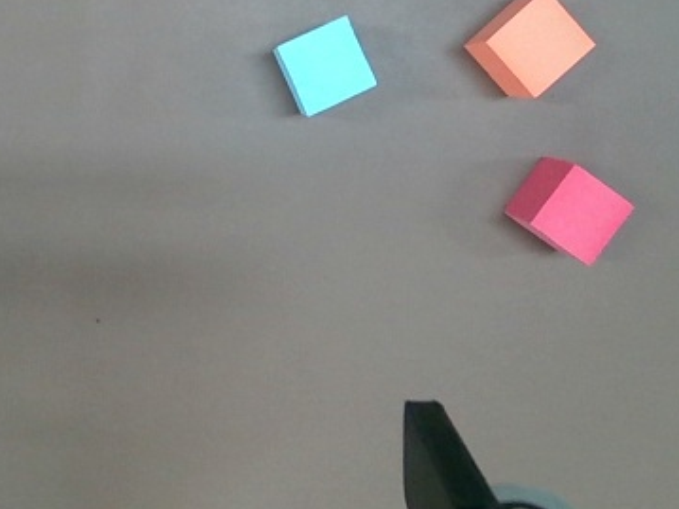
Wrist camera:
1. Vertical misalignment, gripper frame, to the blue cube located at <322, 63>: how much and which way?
Up by 8.0 centimetres.
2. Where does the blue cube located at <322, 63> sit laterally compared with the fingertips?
Right by 8.0 centimetres.
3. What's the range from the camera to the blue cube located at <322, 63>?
Approximately 56.6 centimetres.
